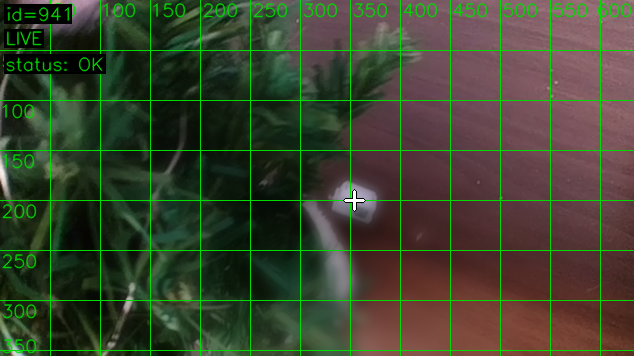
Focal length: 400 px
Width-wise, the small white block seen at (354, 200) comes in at 0.03 meters.
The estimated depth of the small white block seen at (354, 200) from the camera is 0.27 meters.
